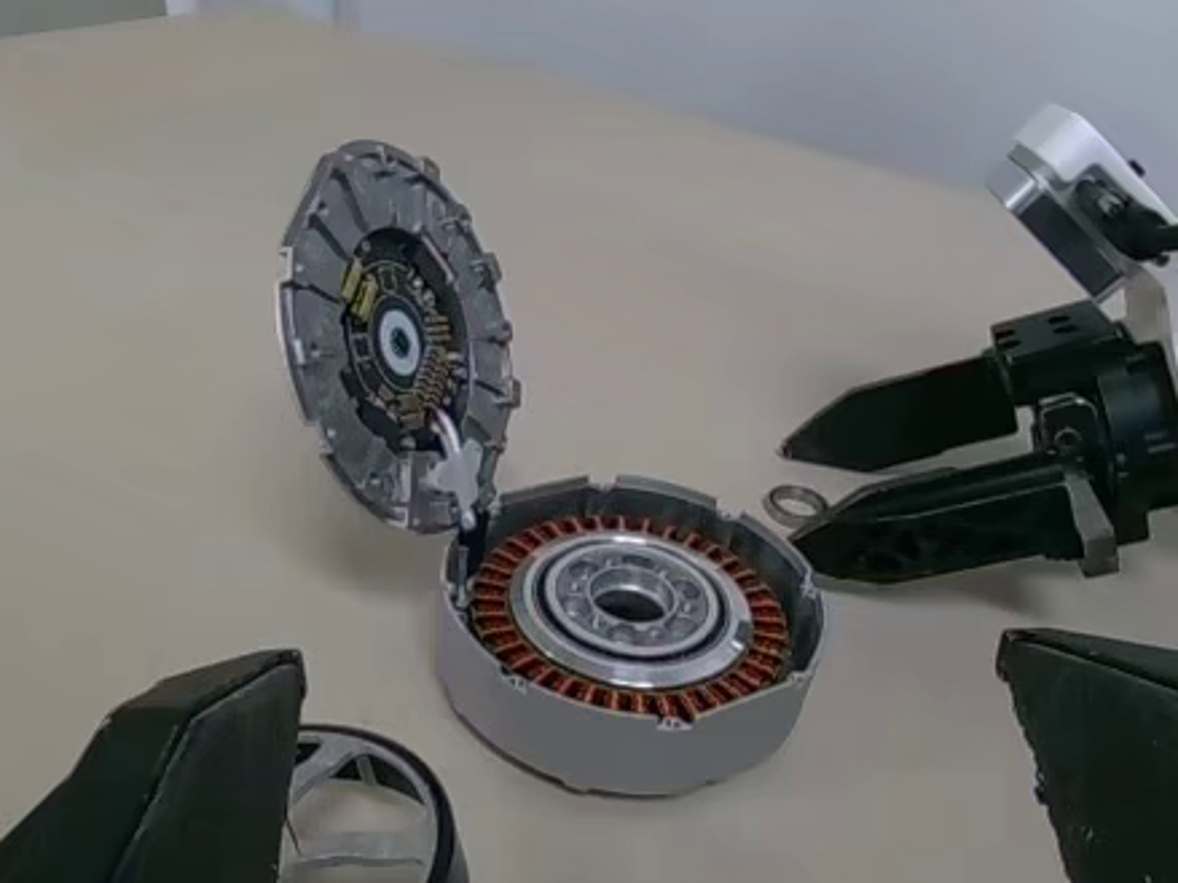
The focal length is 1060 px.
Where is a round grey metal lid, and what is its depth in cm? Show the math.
Position in the image: (393, 331)
Opposite edges: (354, 142), (439, 530)
Size in pixels = √((439 − 354)² + (530 − 142)²) = 397 px
Real size ≈ 8.6 cm
Depth = focal length × real size ÷ size in pixels = 1060 × 8.6 ÷ 397 = 23.0 cm
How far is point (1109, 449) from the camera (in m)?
0.259
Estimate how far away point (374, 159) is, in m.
0.231
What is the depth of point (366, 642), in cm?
24.7
